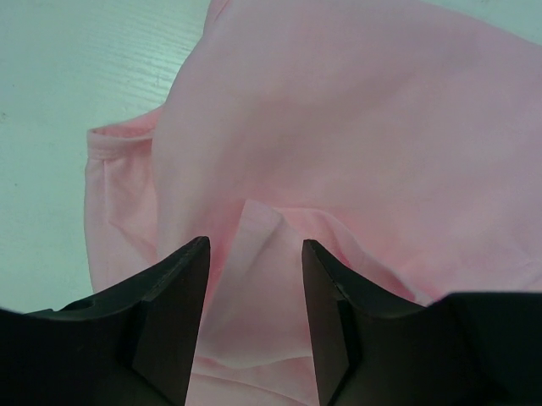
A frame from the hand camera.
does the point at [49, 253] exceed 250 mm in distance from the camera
no
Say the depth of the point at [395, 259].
19.6 cm
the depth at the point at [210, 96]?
17.8 cm
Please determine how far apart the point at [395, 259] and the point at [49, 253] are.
20.7 cm
